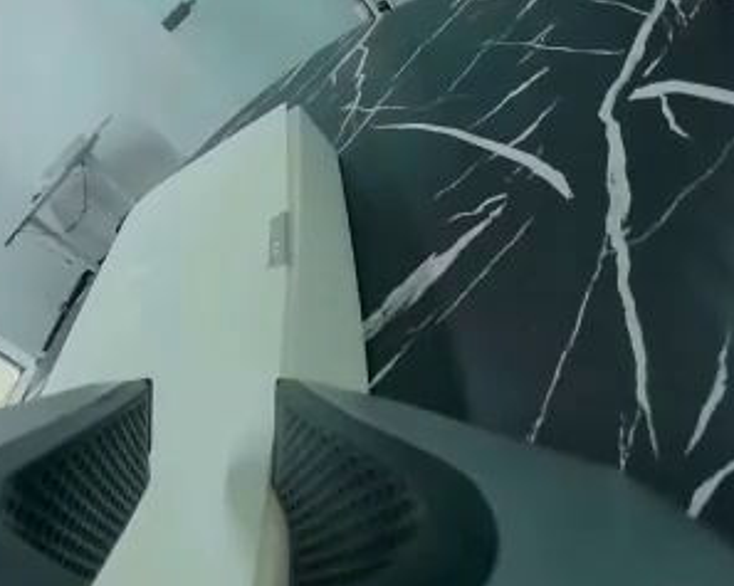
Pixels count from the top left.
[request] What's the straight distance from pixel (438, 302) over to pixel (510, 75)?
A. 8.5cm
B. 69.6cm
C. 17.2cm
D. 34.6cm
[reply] C.
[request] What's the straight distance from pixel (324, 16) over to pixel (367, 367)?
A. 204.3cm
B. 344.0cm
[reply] A.
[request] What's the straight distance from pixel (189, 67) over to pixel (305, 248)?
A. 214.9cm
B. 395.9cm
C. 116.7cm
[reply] A.
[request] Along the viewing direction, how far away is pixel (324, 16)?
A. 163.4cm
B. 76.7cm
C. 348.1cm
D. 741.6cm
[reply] A.
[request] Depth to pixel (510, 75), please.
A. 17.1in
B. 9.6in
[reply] B.
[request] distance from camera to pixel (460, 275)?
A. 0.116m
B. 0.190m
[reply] B.
